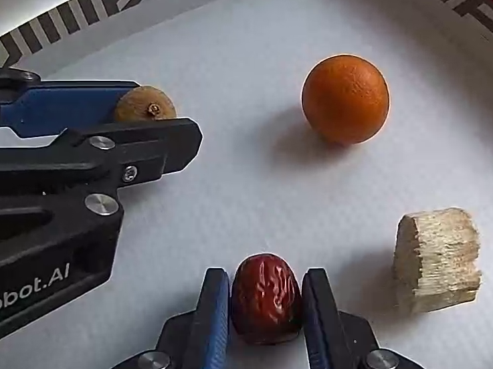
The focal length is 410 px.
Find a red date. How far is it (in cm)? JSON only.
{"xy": [265, 297], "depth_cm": 11.1}
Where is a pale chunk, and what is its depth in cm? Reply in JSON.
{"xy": [437, 261], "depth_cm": 10.2}
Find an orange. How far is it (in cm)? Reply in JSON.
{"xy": [345, 99], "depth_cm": 13.7}
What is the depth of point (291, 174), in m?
0.153
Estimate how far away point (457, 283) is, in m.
0.101
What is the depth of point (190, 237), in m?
0.144
